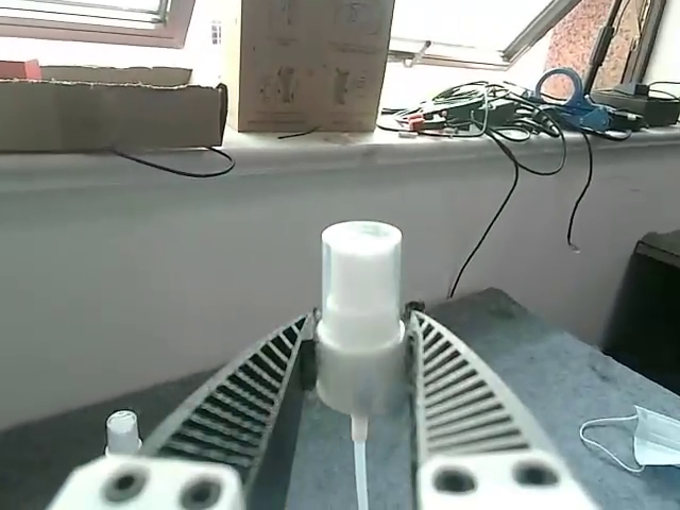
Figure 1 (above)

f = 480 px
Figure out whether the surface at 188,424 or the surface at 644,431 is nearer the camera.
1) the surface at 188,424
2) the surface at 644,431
1
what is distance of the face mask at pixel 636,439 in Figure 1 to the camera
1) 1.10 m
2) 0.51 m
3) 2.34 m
2
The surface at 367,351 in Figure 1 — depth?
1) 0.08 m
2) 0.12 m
2
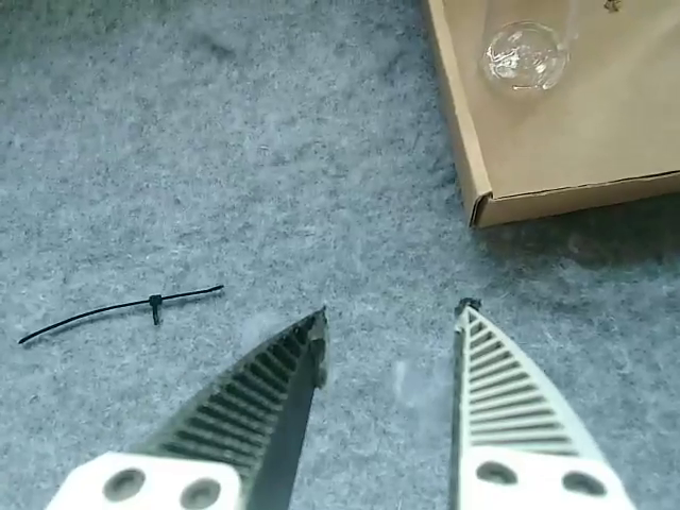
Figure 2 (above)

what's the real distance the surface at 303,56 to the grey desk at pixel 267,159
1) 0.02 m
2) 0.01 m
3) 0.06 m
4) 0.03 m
3
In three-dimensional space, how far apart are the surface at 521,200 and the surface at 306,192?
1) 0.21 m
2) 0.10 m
2
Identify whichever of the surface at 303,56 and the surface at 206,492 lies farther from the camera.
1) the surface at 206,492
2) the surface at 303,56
2
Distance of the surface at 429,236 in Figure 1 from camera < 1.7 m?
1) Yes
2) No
1
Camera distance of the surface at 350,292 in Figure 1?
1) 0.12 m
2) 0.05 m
1
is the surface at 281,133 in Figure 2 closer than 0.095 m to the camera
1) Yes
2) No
2
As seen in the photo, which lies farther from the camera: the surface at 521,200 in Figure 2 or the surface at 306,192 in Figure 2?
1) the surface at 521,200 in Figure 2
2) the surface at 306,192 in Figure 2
2
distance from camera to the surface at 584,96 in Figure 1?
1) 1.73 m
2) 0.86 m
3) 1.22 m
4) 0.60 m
2
